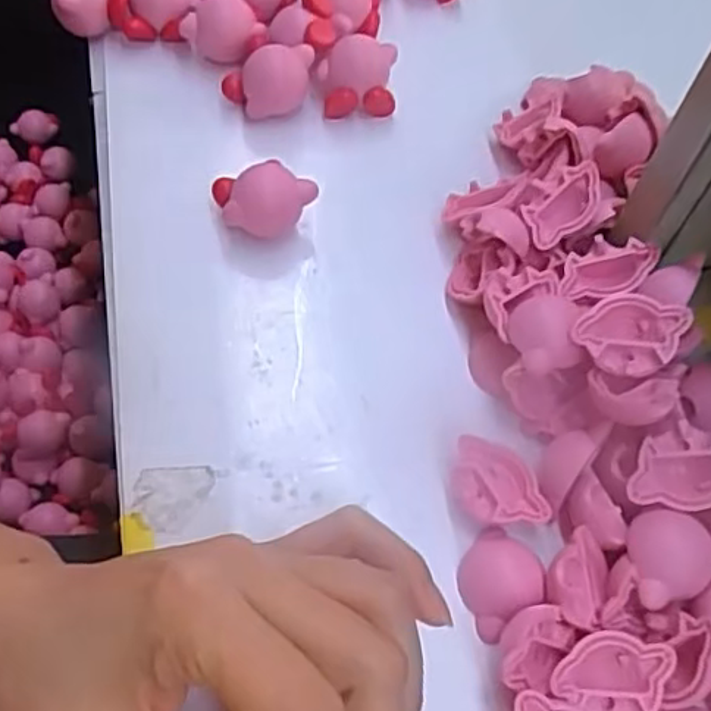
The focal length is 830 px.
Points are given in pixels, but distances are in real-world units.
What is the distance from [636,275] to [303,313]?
0.410 ft

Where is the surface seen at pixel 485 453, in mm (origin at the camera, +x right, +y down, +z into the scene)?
(45, 34, 288)

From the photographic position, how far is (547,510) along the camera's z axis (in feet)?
0.93

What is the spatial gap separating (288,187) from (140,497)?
5.24 inches

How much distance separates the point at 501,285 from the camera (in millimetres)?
307

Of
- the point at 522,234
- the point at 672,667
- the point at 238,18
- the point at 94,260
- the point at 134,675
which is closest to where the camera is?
the point at 134,675

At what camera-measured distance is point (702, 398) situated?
29.7 centimetres

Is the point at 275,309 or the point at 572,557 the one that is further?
the point at 275,309

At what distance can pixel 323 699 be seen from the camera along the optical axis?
17.2 centimetres

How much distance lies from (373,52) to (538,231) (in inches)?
4.60

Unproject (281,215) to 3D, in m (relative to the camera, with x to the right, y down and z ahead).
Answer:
(-0.030, -0.056, 0.332)

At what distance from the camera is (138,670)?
0.20 m

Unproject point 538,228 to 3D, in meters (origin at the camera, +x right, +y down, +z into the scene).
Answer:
(0.071, -0.049, 0.327)

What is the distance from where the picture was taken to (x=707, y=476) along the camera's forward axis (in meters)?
0.27

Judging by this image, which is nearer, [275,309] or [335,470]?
[335,470]

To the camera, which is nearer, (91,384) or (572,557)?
(572,557)

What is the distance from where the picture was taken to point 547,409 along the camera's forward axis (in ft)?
0.99

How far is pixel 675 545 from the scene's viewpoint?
263mm

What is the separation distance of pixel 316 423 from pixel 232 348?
4.4cm

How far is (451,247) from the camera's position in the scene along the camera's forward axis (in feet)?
1.14

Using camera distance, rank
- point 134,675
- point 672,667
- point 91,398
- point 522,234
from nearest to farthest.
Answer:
point 134,675 < point 672,667 < point 522,234 < point 91,398

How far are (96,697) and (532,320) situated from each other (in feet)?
0.60
